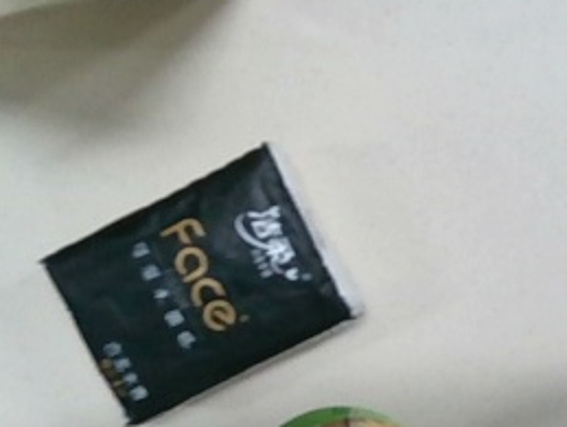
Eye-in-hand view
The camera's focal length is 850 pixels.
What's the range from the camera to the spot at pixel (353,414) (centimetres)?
About 20.2 cm

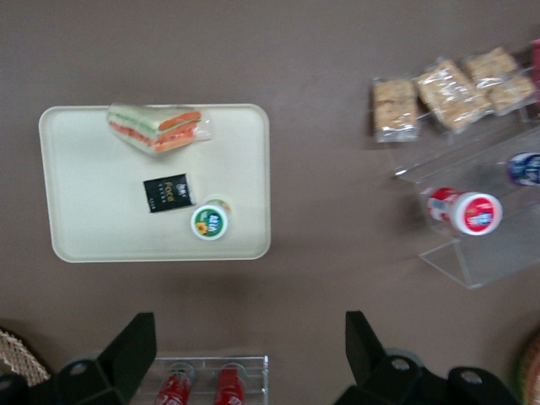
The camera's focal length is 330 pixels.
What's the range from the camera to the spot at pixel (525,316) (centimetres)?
About 61.6 cm

